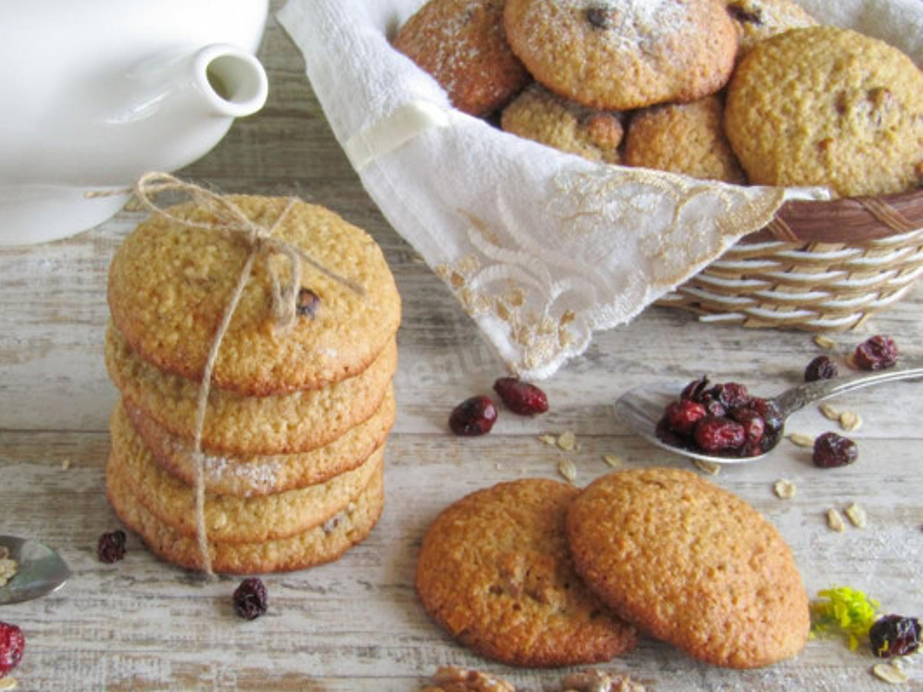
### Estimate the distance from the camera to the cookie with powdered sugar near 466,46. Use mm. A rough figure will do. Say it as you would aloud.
five hundred sixty-one millimetres

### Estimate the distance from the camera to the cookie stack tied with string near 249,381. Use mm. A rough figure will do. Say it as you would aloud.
four hundred thirty-seven millimetres

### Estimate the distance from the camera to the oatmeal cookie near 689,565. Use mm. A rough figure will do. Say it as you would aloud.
four hundred fifty-two millimetres

